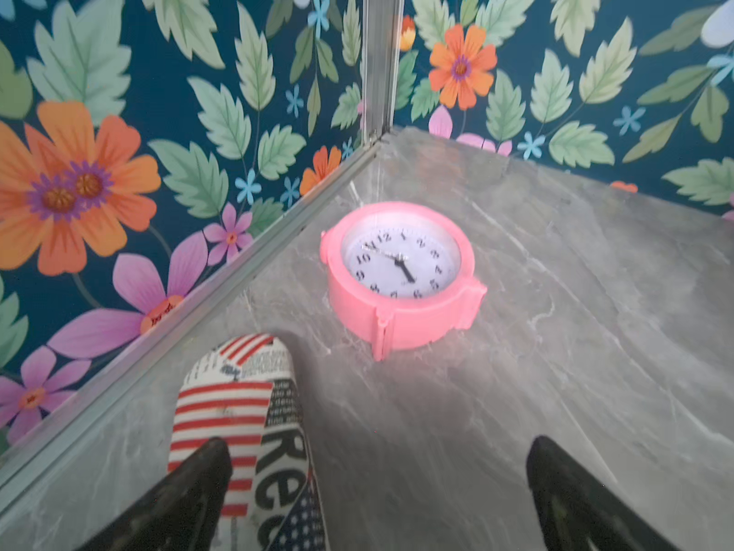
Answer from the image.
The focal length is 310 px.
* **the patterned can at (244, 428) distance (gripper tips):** 3.1 inches
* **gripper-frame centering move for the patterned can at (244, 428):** left: 2.5 inches, then down: 1.2 inches
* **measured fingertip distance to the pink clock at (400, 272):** 5.2 inches
